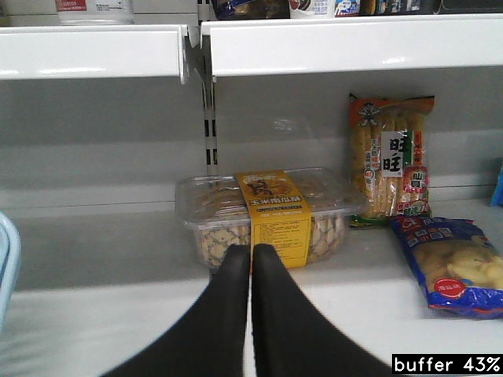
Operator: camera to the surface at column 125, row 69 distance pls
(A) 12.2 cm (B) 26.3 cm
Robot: (B) 26.3 cm
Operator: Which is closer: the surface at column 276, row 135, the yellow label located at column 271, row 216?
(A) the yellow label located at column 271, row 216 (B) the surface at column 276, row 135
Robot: (A) the yellow label located at column 271, row 216
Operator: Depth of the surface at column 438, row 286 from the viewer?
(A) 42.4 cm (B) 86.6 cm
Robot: (A) 42.4 cm
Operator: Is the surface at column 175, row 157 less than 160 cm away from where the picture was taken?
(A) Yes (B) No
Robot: (A) Yes
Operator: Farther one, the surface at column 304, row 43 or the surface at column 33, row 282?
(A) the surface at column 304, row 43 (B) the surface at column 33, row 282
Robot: (B) the surface at column 33, row 282
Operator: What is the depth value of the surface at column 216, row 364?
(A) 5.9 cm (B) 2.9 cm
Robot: (A) 5.9 cm
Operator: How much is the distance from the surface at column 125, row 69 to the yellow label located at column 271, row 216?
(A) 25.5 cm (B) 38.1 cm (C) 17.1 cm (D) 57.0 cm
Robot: (A) 25.5 cm
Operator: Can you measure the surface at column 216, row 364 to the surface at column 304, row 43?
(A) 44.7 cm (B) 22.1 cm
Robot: (B) 22.1 cm
